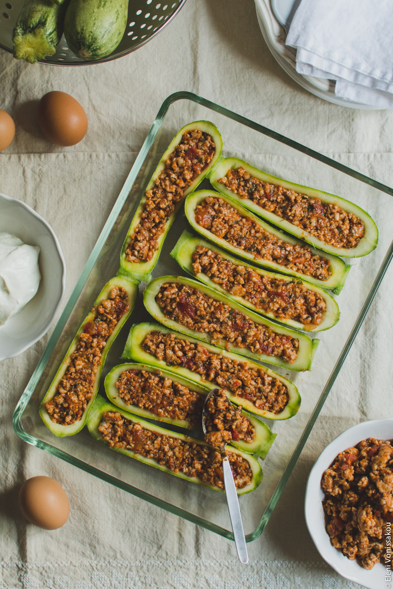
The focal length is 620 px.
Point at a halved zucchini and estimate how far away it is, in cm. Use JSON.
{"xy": [195, 377], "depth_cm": 59.8}
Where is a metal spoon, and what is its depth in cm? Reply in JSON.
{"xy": [229, 490], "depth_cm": 56.2}
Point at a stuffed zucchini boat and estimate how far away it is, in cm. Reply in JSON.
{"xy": [213, 370], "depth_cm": 59.5}
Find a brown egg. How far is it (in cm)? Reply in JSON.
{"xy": [43, 502], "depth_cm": 58.0}
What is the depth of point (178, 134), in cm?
59.6
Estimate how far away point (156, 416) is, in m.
0.60
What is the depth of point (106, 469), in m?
0.60
